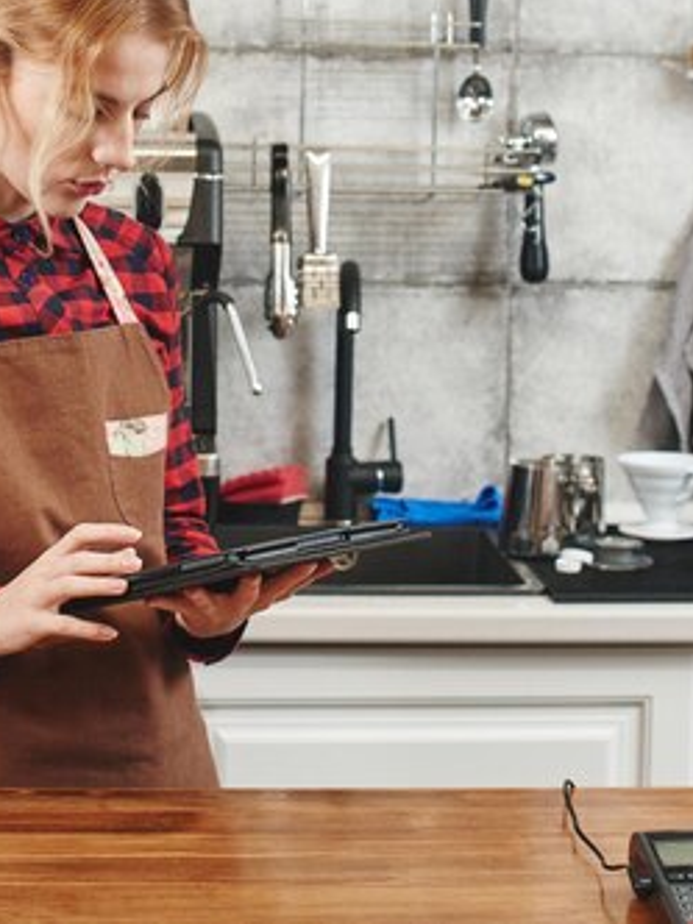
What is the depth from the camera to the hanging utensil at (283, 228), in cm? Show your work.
Edges: (281, 143), (280, 339)
True size parallel to the image plane: about 30.1 cm
Apparent size = sqrt((281 - 280)^2 + (339 - 143)^2) = 196 px
Focal length: about 2220 px
Distance from the camera = focal length * true size / apparent size = 2220 * 30.1 / 196 = 340.9 cm
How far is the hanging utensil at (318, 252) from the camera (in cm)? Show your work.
Edges: (319, 150), (318, 309)
True size parallel to the image plane: about 25.0 cm
Apparent size = sqrt((319 - 318)^2 + (309 - 150)^2) = 159 px
Distance from the camera = focal length * true size / apparent size = 2220 * 25.0 / 159 = 349.1 cm
